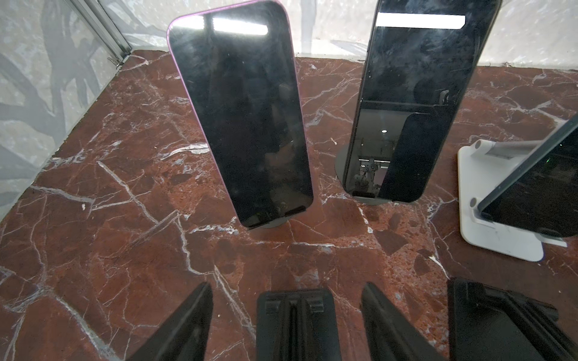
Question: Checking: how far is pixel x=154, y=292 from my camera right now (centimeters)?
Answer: 20.3cm

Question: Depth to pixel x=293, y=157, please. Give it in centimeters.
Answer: 16.0cm

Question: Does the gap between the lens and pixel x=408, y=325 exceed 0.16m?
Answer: Nope

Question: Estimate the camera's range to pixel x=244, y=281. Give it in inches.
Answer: 7.9in

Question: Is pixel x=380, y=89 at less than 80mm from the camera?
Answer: Nope

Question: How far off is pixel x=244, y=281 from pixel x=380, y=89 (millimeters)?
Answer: 200mm

